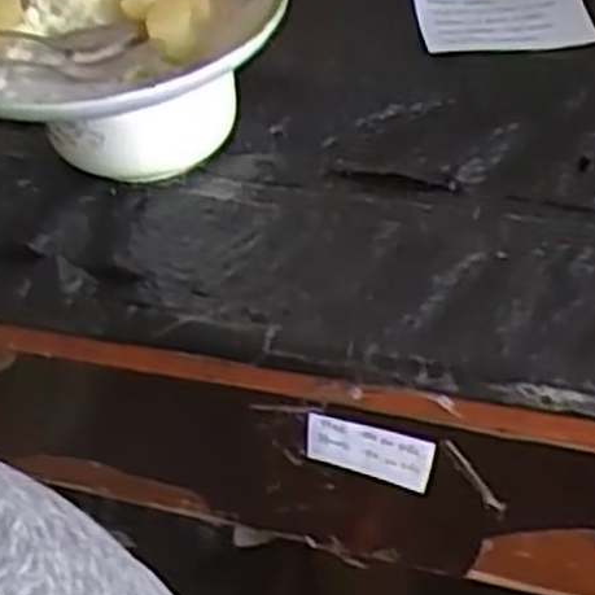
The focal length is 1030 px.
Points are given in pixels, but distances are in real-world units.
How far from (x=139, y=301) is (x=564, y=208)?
24.3cm

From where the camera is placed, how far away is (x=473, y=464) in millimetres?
527

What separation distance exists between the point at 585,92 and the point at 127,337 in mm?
328

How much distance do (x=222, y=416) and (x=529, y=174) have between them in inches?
8.90

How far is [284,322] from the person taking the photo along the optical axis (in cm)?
53.1

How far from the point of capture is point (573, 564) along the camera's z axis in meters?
0.54

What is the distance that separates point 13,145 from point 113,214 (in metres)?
0.11

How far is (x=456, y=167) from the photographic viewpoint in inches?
23.82

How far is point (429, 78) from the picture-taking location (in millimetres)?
693

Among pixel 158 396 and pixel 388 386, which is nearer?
pixel 388 386

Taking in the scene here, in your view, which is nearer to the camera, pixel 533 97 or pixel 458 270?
pixel 458 270

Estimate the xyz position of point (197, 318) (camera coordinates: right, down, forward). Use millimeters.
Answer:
(-51, 11, 531)

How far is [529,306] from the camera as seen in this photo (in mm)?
525

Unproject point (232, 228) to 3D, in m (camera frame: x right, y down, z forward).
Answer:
(-0.037, -0.039, 0.592)

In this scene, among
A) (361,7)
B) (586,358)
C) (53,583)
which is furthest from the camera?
(361,7)

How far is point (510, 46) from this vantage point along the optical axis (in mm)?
740

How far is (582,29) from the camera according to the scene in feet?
2.36

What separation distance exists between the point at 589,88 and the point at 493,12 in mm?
137

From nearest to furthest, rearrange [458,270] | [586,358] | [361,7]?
[586,358], [458,270], [361,7]

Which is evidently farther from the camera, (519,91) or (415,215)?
(519,91)

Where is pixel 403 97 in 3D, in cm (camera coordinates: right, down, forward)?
(6.8, -12.6, 66.5)

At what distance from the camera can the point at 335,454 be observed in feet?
1.82

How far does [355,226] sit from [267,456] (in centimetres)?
13.8
